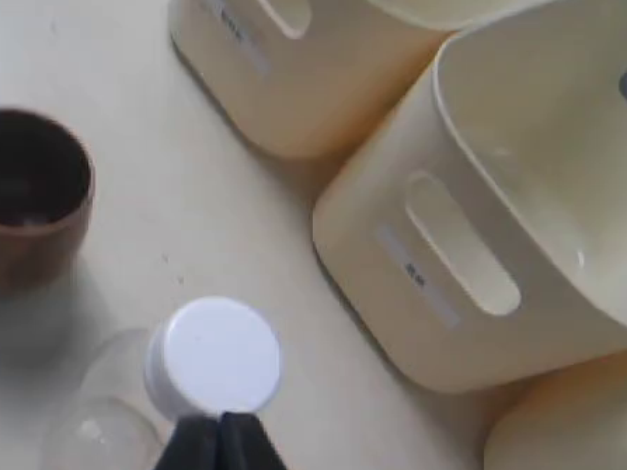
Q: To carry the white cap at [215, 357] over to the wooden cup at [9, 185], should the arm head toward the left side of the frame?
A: Yes.
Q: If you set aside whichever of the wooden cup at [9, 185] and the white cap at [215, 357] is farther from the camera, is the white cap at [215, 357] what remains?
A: Yes.
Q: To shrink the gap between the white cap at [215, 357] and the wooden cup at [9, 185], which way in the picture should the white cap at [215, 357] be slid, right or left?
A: Left.
